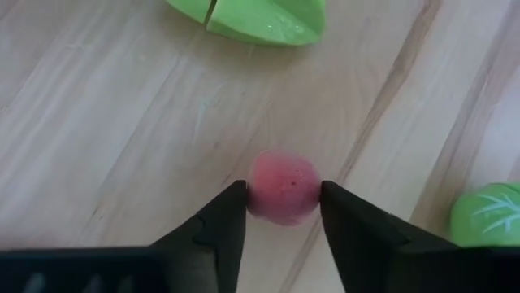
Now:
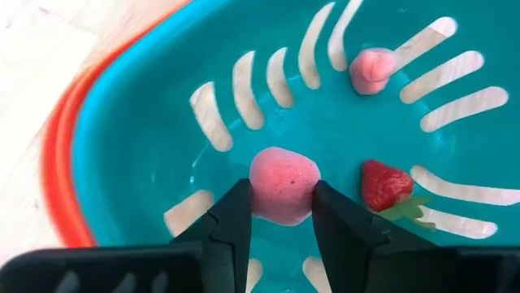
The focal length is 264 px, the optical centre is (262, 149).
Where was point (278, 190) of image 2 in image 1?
moved
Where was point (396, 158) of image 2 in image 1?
out of view
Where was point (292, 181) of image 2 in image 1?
moved
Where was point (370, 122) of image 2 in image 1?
out of view
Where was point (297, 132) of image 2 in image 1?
out of view
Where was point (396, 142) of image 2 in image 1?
out of view
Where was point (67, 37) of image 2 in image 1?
out of view
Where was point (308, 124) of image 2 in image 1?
out of view
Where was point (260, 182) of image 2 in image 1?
moved
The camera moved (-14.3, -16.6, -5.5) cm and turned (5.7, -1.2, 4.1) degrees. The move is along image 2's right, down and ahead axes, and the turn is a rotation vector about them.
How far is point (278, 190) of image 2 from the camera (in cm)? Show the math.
In image 1: it moved, so can't triangulate
Depth ≈ 10.0 cm
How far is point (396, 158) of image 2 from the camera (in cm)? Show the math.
In image 1: out of view, so can't triangulate
Depth ≈ 19.3 cm
